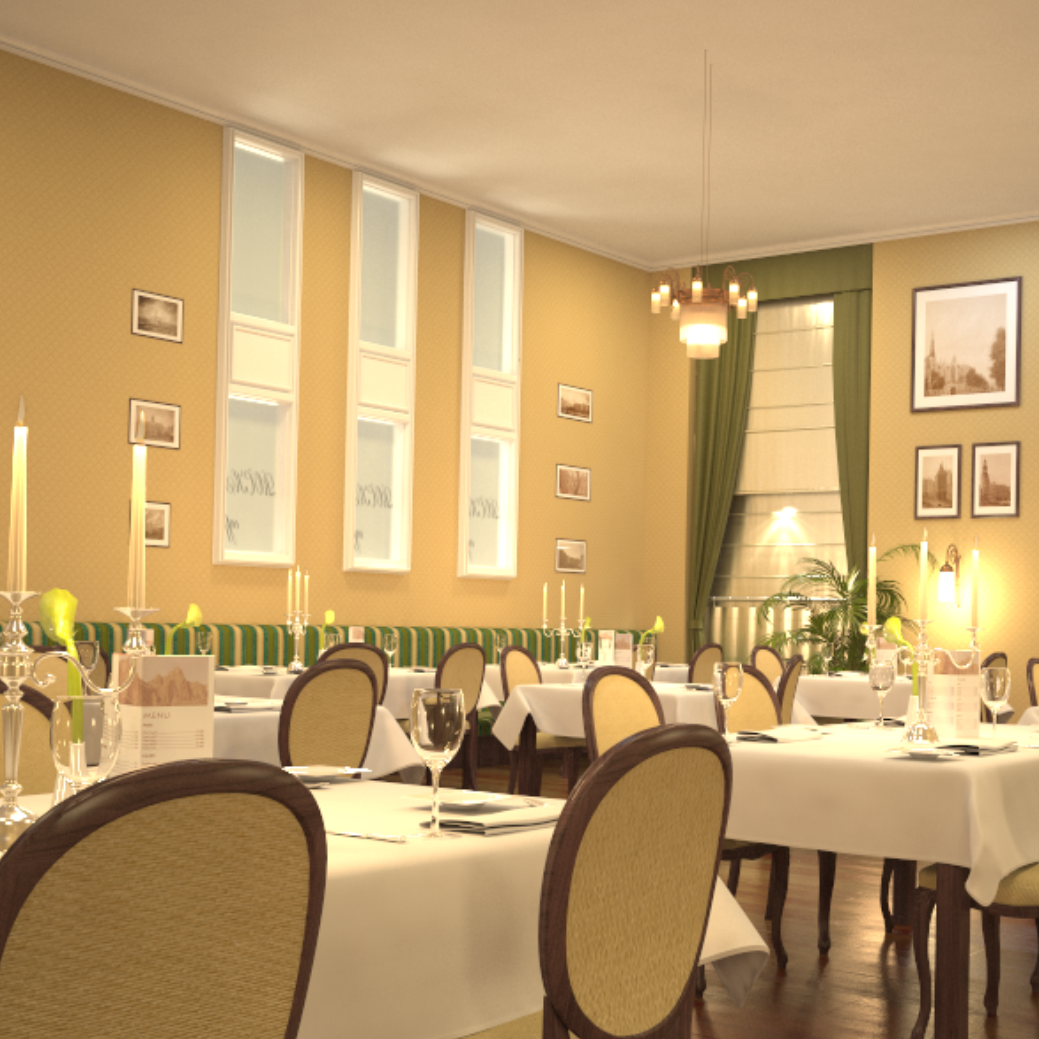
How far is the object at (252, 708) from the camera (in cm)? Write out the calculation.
Edge pixels: (215, 708), (280, 708)
True size ≈ 22.9 cm
Apparent size = 280 - 215 = 65 px
Focal length ≈ 1570 px
Depth = focal length × true size / apparent size = 1570 × 22.9 / 65 = 553.1 cm
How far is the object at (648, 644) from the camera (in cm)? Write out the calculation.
Edge pixels: (658, 615), (644, 677)
True size ≈ 34.0 cm
Apparent size = √((658 - 644)² + (677 - 615)²) = 64 px
Depth = focal length × true size / apparent size = 1570 × 34.0 / 64 = 834.1 cm
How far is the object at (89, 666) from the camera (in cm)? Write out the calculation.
Edge pixels: (77, 641), (86, 688)
True size ≈ 17.4 cm
Apparent size = √((86 - 77)² + (688 - 641)²) = 48 px
Depth = focal length × true size / apparent size = 1570 × 17.4 / 48 = 569.1 cm
